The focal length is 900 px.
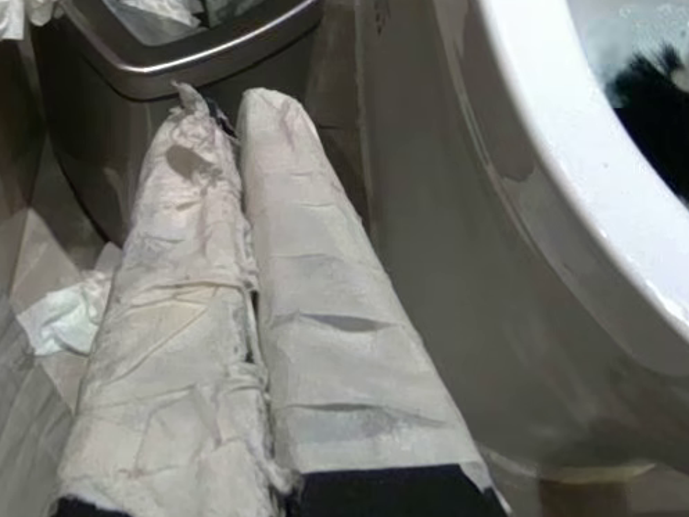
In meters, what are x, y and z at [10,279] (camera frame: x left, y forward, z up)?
(0.309, 0.781, -0.021)

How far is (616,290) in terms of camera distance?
41.1 centimetres

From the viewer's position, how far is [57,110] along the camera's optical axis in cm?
66.4

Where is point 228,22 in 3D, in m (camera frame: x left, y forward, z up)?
(0.081, 0.598, 0.162)

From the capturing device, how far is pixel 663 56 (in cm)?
68.8

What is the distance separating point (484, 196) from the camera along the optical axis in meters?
0.496

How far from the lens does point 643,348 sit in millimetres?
415

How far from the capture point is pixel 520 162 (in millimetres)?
441

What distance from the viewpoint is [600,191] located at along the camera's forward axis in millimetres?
420

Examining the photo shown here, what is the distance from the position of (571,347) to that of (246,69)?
0.941ft

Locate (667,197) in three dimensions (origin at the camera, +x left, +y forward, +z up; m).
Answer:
(-0.136, 0.424, 0.028)

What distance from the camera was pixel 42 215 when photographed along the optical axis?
2.704 feet

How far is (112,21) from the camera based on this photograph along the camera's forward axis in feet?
1.906
